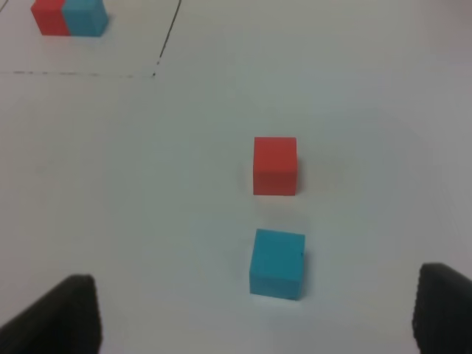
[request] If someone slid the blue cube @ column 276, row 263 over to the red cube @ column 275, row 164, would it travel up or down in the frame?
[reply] up
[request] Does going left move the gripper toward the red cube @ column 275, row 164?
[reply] no
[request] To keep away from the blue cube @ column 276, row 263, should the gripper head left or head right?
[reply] left
